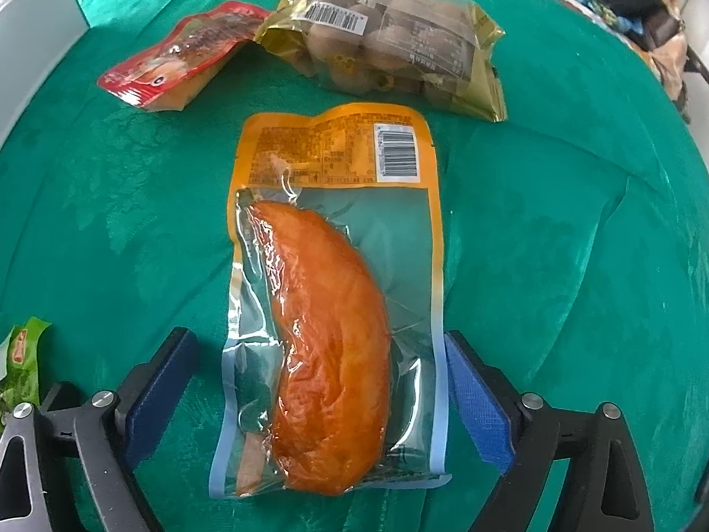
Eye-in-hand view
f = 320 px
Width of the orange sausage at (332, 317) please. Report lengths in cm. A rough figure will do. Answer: It measures about 3 cm.
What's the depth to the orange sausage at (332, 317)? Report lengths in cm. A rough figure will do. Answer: That's 10 cm.
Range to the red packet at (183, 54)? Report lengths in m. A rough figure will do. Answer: It's 0.13 m away.
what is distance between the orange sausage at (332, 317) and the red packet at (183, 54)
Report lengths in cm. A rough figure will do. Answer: I'd say 15 cm.
